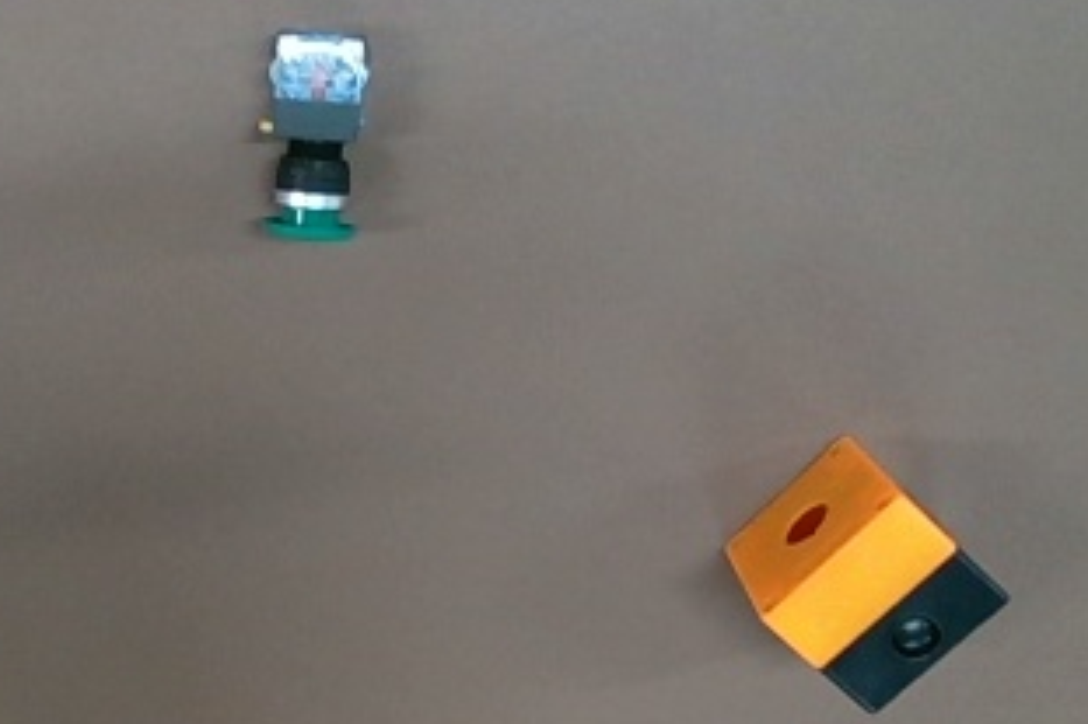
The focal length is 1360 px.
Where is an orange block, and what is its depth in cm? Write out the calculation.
Location: (841, 543)
Endpoints: (764, 620), (905, 489)
Apparent size = √((905 - 764)² + (620 - 489)²) = 192 px
Actual size ≈ 7.2 cm
Distance = focal length · actual size / apparent size = 1360 · 7.2 / 192 = 51.0 cm
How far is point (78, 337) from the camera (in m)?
0.578
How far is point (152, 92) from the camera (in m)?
0.540
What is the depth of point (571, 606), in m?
0.613
